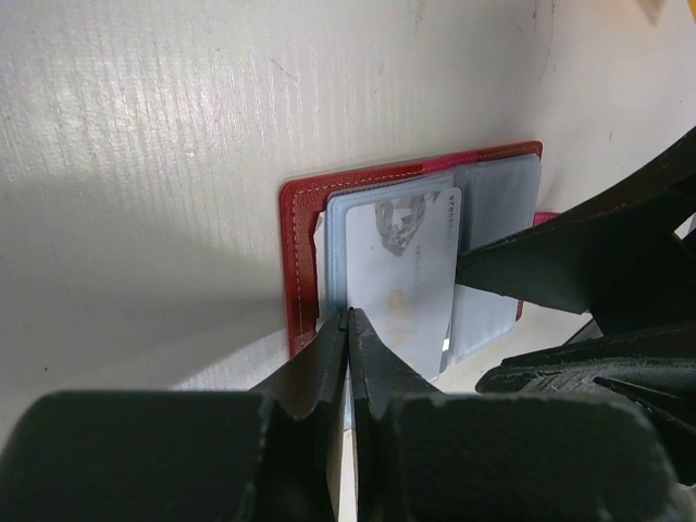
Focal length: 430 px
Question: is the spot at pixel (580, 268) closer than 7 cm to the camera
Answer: No.

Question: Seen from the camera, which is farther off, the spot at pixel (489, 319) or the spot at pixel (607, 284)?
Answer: The spot at pixel (489, 319).

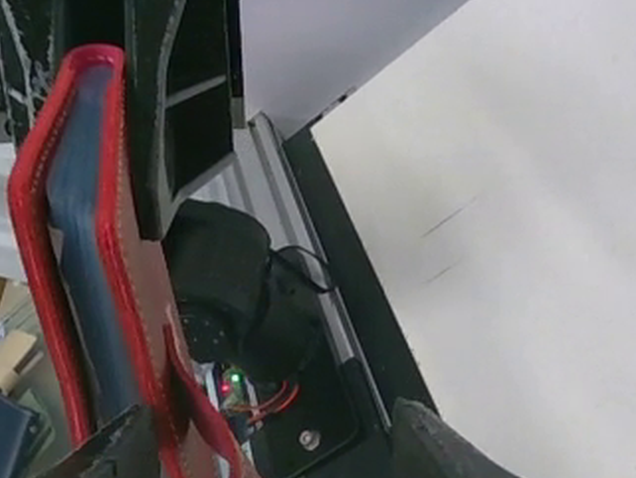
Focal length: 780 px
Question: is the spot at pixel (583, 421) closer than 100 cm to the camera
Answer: Yes.

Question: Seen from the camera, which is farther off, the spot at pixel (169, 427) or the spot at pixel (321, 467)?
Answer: The spot at pixel (321, 467).

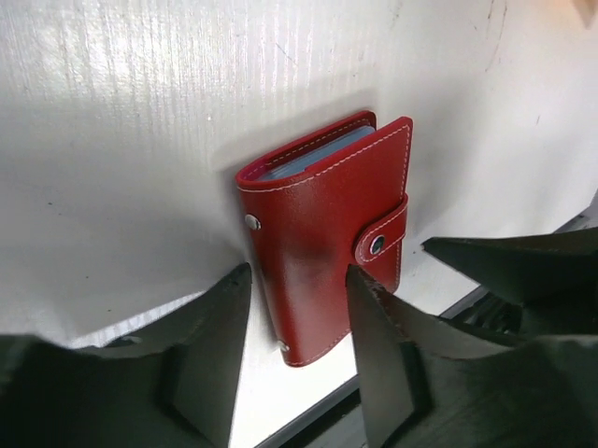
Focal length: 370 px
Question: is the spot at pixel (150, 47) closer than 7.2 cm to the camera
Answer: No.

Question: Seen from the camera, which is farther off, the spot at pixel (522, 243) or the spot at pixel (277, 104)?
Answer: The spot at pixel (522, 243).

